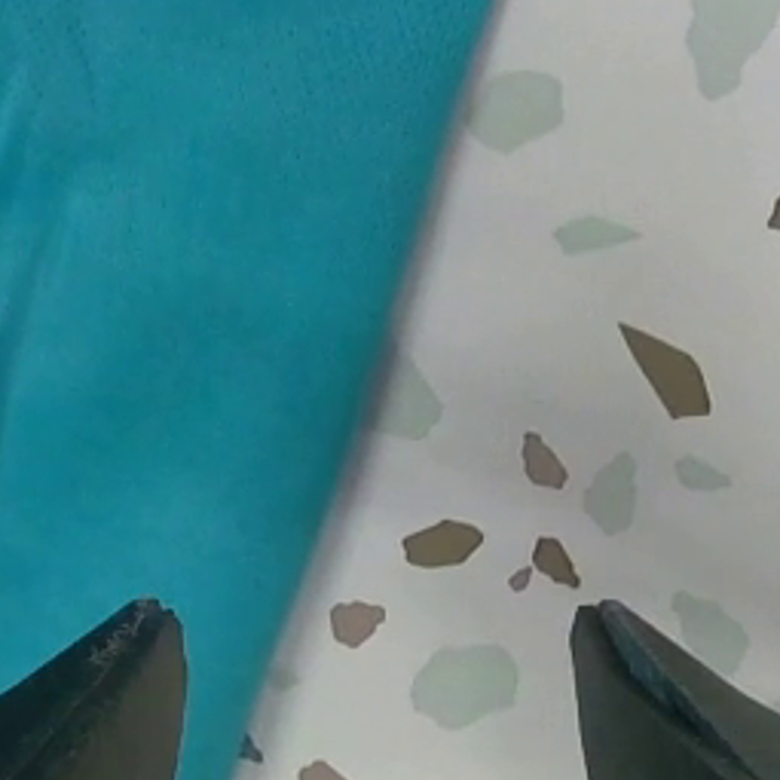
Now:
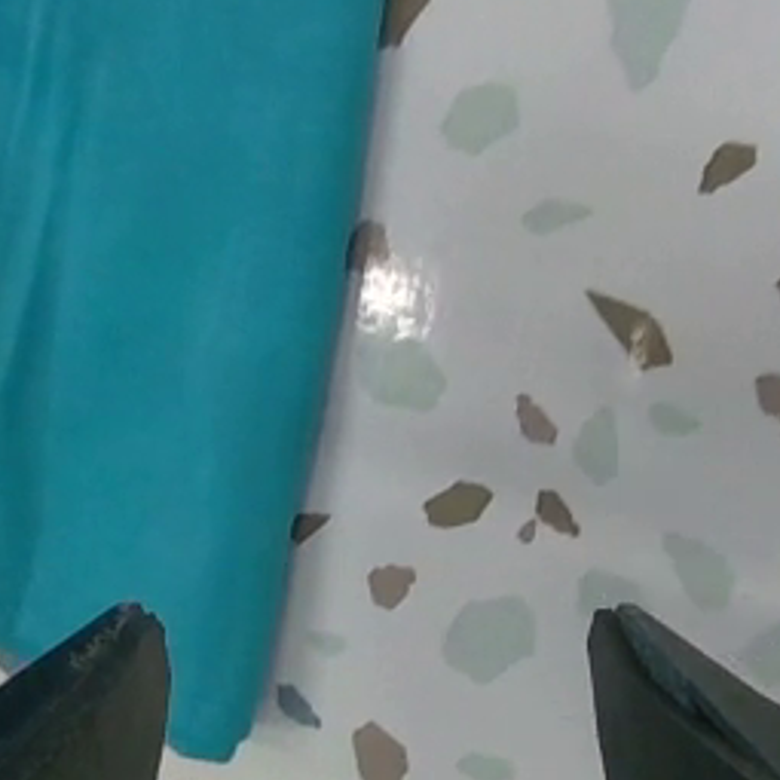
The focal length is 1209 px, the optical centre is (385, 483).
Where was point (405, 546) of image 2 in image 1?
[376, 582]
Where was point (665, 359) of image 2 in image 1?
[702, 408]
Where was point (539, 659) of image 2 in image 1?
[520, 709]
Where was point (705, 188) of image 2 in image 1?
[775, 221]
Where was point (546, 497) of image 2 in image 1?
[545, 544]
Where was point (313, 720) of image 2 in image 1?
[254, 754]
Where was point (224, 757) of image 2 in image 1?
out of view
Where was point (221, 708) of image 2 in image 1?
hidden
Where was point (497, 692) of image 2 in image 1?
[467, 741]
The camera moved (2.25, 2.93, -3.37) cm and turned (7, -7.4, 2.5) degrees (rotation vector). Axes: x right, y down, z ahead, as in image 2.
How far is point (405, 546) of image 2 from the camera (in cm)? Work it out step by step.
In image 1: (376, 582)
Lens distortion: small
Corrected for the turn = (376, 582) rotated by (-7, 7.4, -2.5) degrees = (542, 731)
Disparity in y = 731 − 546 = 185 px
Pixels from centre = 731 − 483 = 248 px
Depth = (focal length × move down − pixels from centre × move ahead) / disparity = (1209 × 2.93 − 248 × (-3.37)) / 185 = (3542.37 − (-835.76)) / 185 = 4378.13 / 185 = 23.7 cm
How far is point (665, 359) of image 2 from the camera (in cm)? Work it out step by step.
In image 1: (702, 408)
Lens distortion: small
Corrected for the turn = (702, 408) rotated by (-7, 7.4, -2.5) degrees = (875, 538)
Disparity in x = 875 − 665 = 210 px
Pixels from centre = 875 − 385 = 490 px
Depth = (focal length × move right − pixels from centre × move ahead) / disparity = (1209 × 2.25 − 490 × (-3.37)) / 210 = (2720.25 − (-1651.3)) / 210 = 4371.55 / 210 = 20.8 cm
